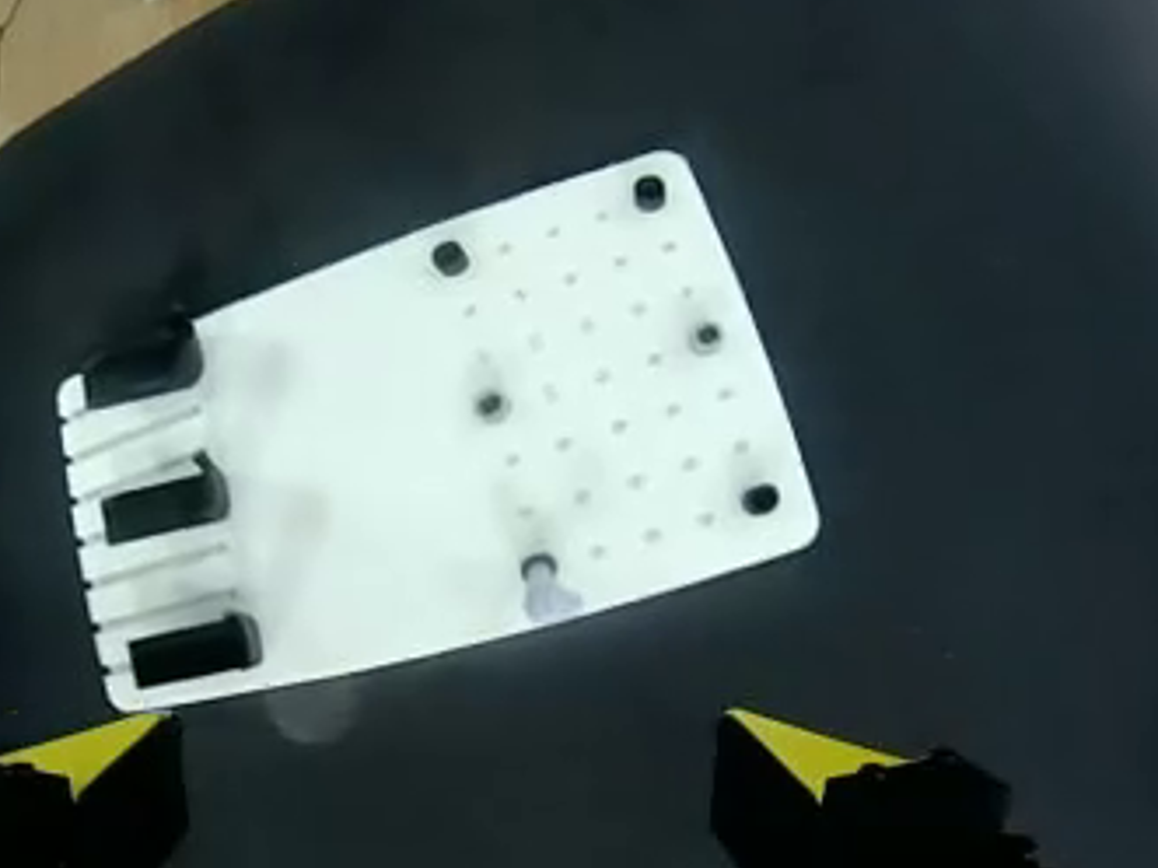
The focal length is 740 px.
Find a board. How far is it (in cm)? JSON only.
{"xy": [592, 404], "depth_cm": 26.0}
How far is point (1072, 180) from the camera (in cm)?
22.8
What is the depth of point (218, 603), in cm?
28.3
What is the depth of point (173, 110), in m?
0.331
